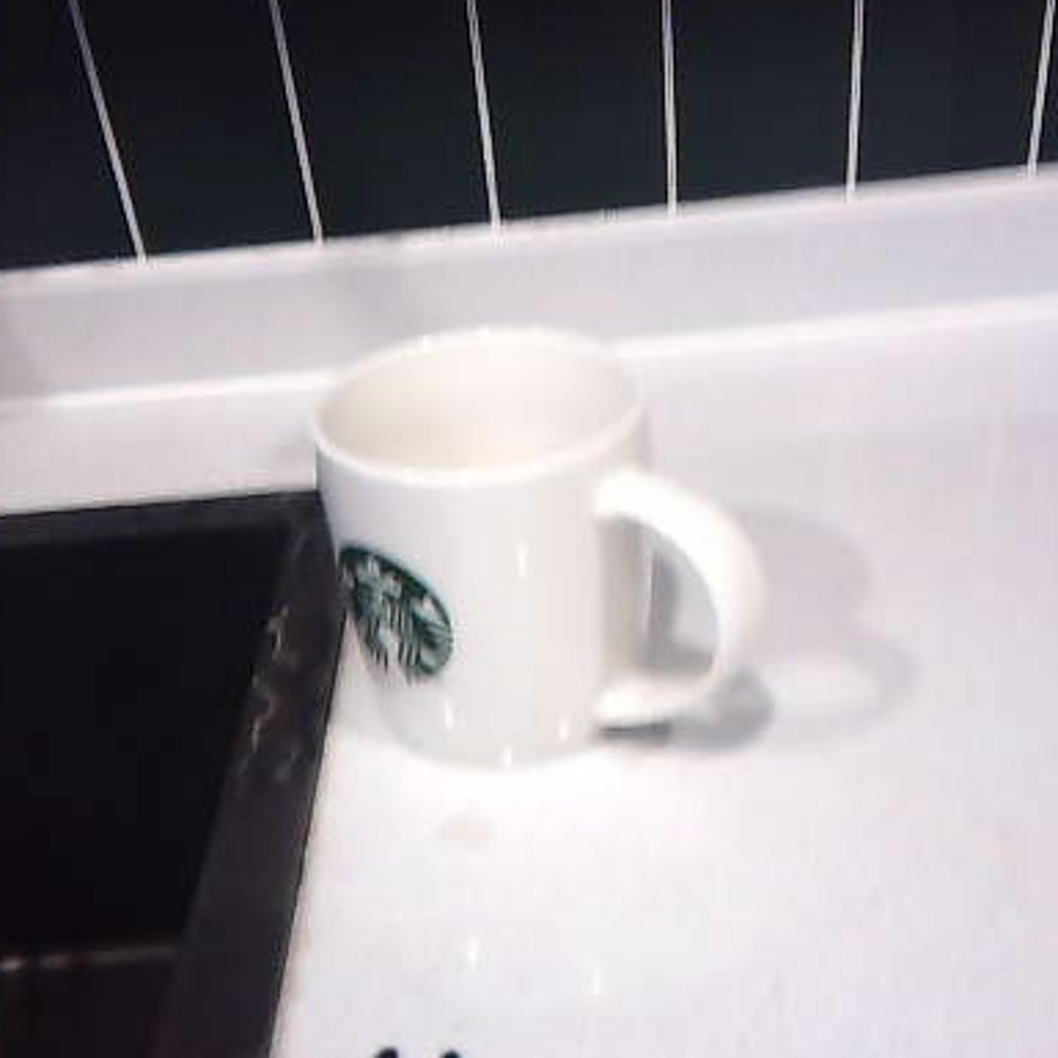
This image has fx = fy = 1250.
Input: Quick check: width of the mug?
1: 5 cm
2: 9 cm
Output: 2
